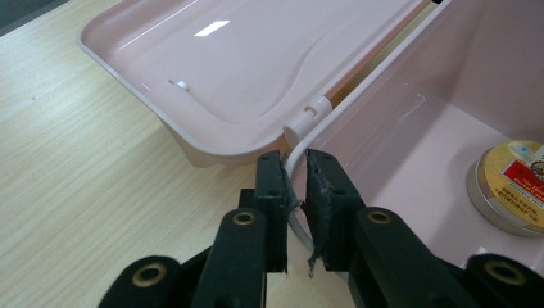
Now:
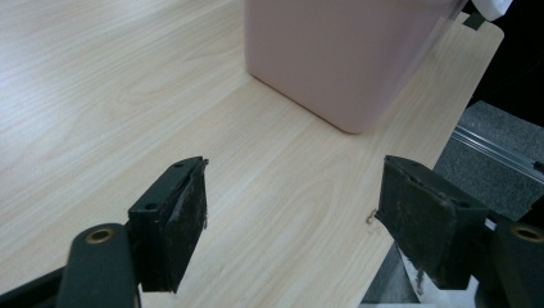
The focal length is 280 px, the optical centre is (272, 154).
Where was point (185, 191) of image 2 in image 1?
on the gripper
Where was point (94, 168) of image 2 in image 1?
out of view
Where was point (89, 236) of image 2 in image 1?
on the gripper
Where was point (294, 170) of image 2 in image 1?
out of view
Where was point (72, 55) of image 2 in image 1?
[59, 225]
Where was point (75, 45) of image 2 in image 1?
[63, 202]
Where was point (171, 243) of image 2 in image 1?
on the gripper
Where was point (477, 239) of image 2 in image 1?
on the gripper
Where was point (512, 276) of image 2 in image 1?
on the gripper
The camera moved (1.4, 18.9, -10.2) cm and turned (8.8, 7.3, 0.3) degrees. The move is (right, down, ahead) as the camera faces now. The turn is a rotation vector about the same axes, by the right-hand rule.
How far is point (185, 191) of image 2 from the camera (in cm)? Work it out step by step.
Match in image 1: it moves with the camera, so can't triangulate
Estimated depth ≈ 8.2 cm
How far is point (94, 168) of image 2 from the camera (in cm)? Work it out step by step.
Match in image 1: out of view, so can't triangulate
Estimated depth ≈ 21.2 cm
